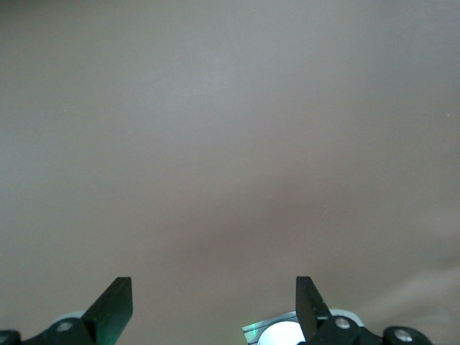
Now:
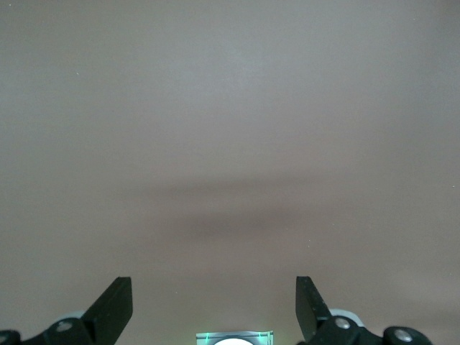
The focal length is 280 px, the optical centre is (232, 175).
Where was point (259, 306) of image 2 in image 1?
[295, 284]
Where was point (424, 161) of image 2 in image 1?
[412, 99]
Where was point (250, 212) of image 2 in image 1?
[260, 195]
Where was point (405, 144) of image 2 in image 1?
[388, 88]
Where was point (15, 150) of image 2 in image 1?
[28, 198]
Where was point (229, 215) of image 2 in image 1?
[241, 204]
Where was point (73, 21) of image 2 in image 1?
[49, 65]
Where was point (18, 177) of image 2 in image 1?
[36, 222]
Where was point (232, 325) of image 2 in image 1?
[275, 310]
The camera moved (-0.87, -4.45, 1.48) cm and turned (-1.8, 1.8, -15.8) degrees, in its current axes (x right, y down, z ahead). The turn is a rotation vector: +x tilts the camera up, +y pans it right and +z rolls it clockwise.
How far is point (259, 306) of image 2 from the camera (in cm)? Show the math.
Match in image 1: (295, 284)
Lens distortion: small
With the camera's turn undone = (295, 284) rotated by (1.8, -1.8, 15.8) degrees = (255, 285)
Parallax in y = 285 - 306 = -21 px
Pixels from centre = 285 - 175 = 110 px
Depth = (focal length * move down - pixels from centre * move ahead) / parallax = (280 * (-4.45) - 110 * 1.48) / (-21) = (-1246 - 162.8) / (-21) = -1408.8 / (-21) = 67.1 cm
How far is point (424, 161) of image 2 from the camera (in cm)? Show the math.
Match in image 1: (412, 99)
Lens distortion: small
With the camera's turn undone = (412, 99) rotated by (1.8, -1.8, 15.8) degrees = (416, 141)
Parallax in y = 141 - 161 = -20 px
Pixels from centre = 141 - 175 = -34 px
Depth = (focal length * move down - pixels from centre * move ahead) / parallax = (280 * (-4.45) - (-34) * 1.48) / (-20) = (-1246 - (-50.32)) / (-20) = -1195.68 / (-20) = 59.8 cm
